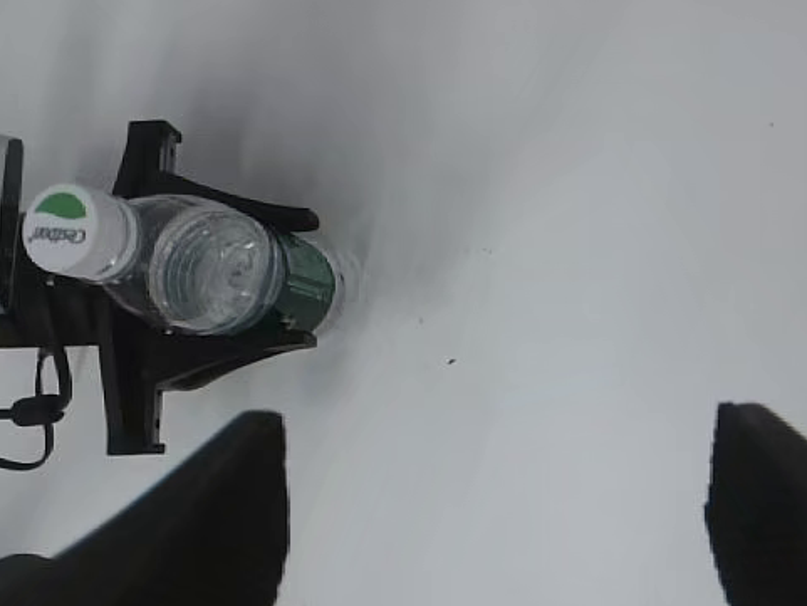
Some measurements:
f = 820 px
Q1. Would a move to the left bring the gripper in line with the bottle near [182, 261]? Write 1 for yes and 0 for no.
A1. 1

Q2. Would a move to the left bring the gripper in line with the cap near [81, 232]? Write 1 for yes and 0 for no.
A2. 1

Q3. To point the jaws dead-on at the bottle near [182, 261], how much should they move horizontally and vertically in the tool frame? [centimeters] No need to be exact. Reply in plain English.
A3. Aligning the claw with the bottle near [182, 261] in the end effector's frame takes 12 centimeters left and 5 centimeters down.

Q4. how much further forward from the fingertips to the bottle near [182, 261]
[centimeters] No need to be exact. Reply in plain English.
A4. The approach-axis offset between the TCP and the bottle near [182, 261] is 21 centimeters.

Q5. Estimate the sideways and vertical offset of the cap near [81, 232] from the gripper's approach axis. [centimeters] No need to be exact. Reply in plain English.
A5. Aligning the claw with the cap near [81, 232] in the end effector's frame takes 14 centimeters left and 2 centimeters down.

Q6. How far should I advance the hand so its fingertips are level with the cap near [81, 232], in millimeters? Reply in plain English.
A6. In the gripper's forward direction, the gap from the tips to the cap near [81, 232] measures 169 millimeters.

